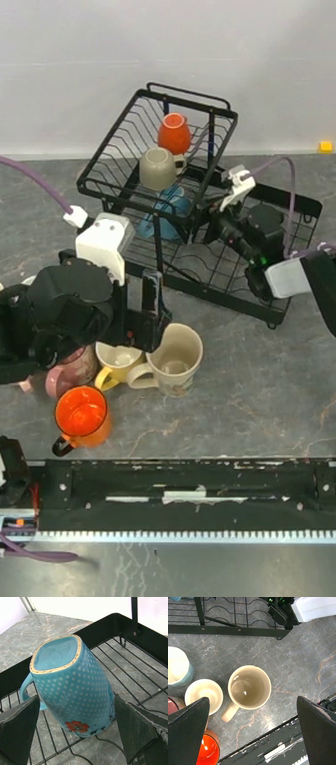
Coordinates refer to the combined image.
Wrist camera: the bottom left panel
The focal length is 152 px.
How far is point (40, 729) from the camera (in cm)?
24.0
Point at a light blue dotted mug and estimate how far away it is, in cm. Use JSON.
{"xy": [73, 681], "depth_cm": 12.8}
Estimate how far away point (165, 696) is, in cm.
21.2
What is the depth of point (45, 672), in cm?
12.5
